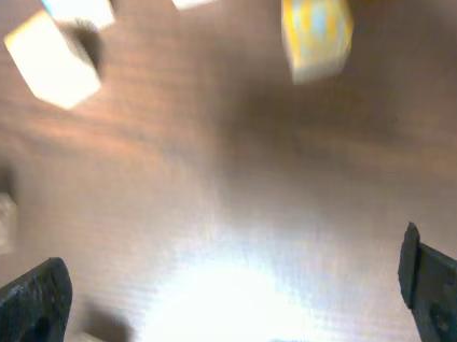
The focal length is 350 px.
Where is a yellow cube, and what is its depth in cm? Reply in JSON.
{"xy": [51, 57], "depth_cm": 19.1}
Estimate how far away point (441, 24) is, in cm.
18.8
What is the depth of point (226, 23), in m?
0.21
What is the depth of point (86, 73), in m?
0.21
